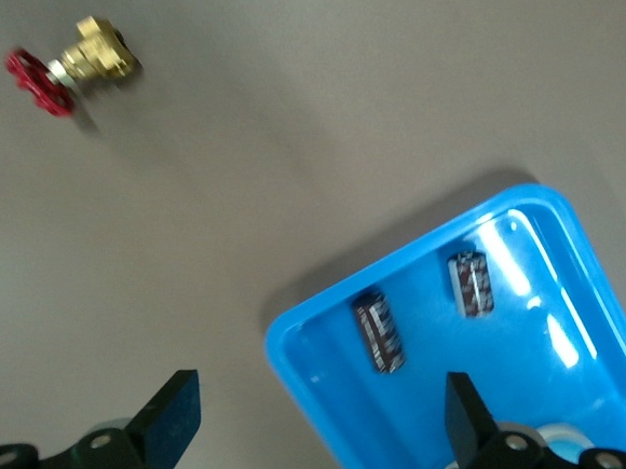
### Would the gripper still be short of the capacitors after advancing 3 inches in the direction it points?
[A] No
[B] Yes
B

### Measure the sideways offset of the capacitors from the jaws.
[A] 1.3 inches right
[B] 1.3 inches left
A

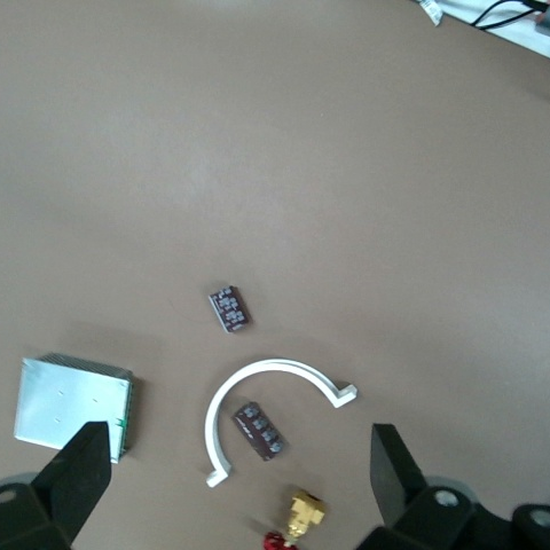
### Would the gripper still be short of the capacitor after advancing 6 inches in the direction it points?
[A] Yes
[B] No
A

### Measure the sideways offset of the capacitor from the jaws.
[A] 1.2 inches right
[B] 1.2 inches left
B

